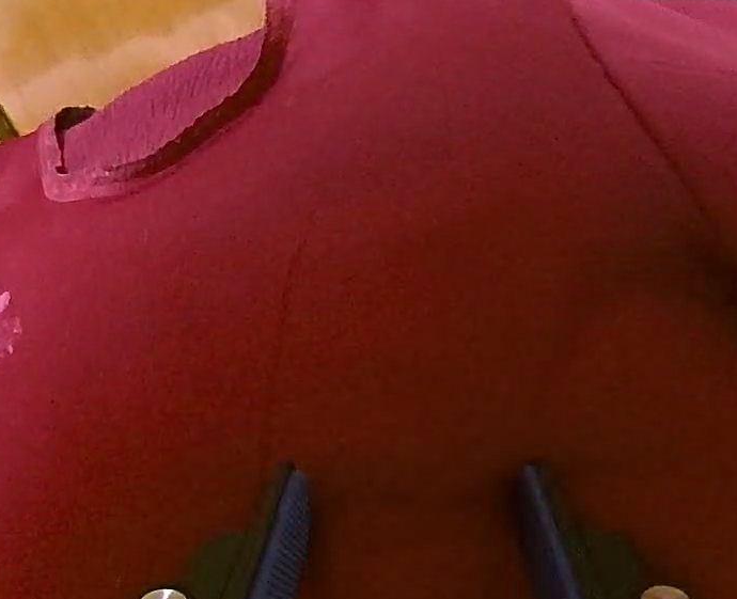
Depth to the spot at pixel 435,208, please.
[A] 160 mm
[B] 104 mm
[C] 246 mm
A
depth from camera for the spot at pixel 604,106
[A] 432 mm
[B] 98 mm
[C] 161 mm
[D] 264 mm
C
nearer the camera? the spot at pixel 562,36 or the spot at pixel 13,586
[A] the spot at pixel 562,36
[B] the spot at pixel 13,586
B
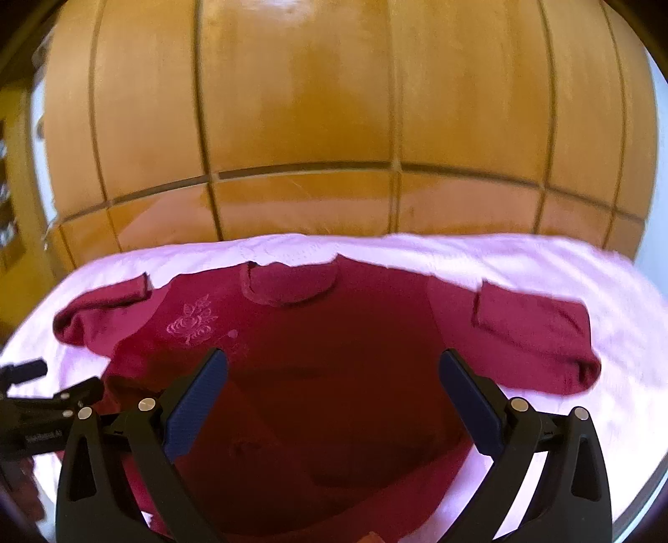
Depth to the spot at pixel 364,224, please.
[A] 553 mm
[B] 1118 mm
A
depth from camera for the spot at pixel 499,187
[A] 483 mm
[B] 1147 mm
[C] 744 mm
A
nearer the camera? the spot at pixel 192,400 or the spot at pixel 342,150
[A] the spot at pixel 342,150
[B] the spot at pixel 192,400
B
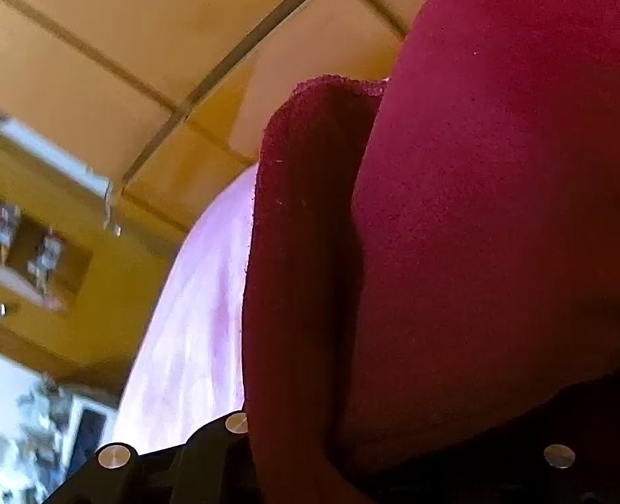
Depth to the spot at pixel 327,54, please.
[A] 489 mm
[B] 1050 mm
A
depth from camera for the spot at pixel 261,395
[A] 140 mm
[B] 71 mm
B
nearer the camera? the spot at pixel 184,4 or the spot at pixel 361,301
[A] the spot at pixel 361,301
[B] the spot at pixel 184,4
A
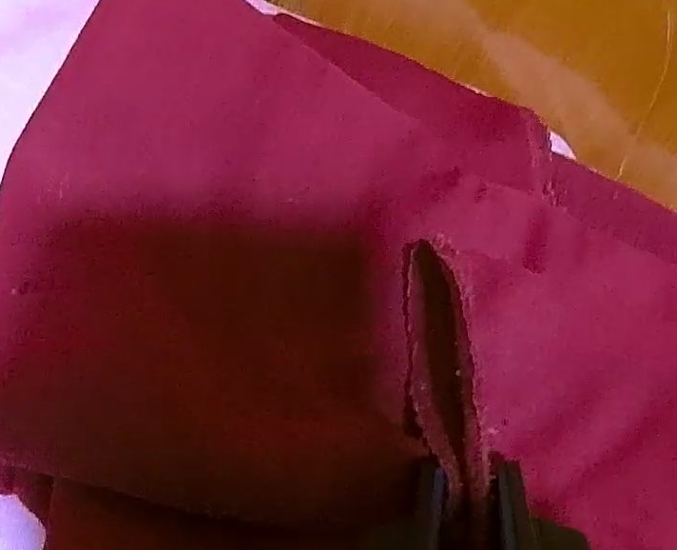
Depth to the spot at pixel 506,62, please.
[A] 336 mm
[B] 1384 mm
[C] 864 mm
[D] 539 mm
A
depth from camera for the spot at pixel 516,245
[A] 61 mm
[B] 107 mm
[C] 186 mm
[D] 325 mm
C
nearer the camera? the spot at pixel 92,503 or the spot at pixel 478,127
[A] the spot at pixel 478,127
[B] the spot at pixel 92,503
B
